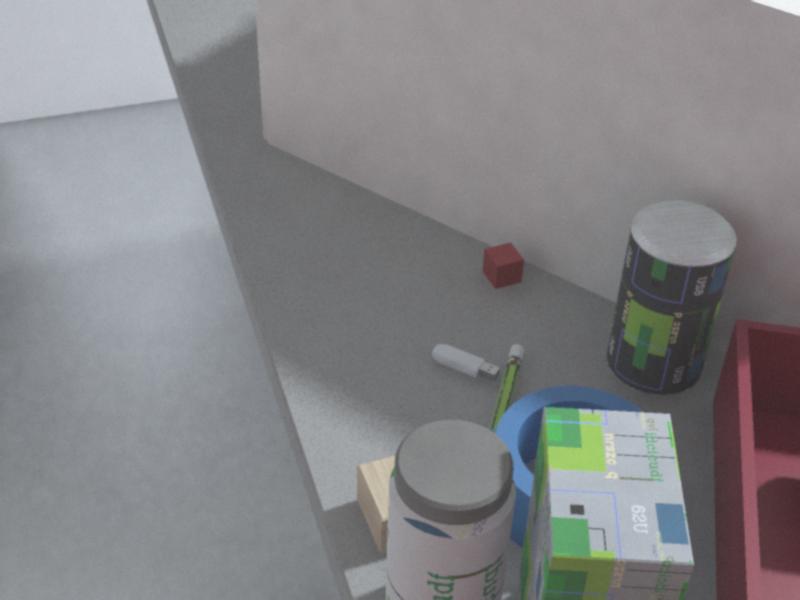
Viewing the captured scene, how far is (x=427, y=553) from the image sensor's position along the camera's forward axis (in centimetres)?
59.2

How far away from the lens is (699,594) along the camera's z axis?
69.3 centimetres

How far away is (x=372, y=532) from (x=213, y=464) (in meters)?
1.068

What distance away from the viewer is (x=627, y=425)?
579 millimetres

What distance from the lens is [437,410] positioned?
0.798 meters

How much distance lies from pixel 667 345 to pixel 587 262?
123mm

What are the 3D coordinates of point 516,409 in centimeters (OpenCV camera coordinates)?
(7.2, 6.7, 73.4)

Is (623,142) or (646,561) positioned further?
(623,142)

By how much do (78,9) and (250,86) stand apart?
1343mm

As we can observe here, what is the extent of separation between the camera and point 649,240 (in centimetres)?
74.4

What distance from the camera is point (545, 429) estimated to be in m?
0.577

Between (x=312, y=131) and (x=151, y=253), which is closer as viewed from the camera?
(x=312, y=131)

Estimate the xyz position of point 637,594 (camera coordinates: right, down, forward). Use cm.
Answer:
(10.6, 13.2, 53.5)

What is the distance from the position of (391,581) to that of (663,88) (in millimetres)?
356

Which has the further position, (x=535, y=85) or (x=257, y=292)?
(x=257, y=292)

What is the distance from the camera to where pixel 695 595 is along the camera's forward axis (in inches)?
27.24

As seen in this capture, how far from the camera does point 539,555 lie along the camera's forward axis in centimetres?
57.2
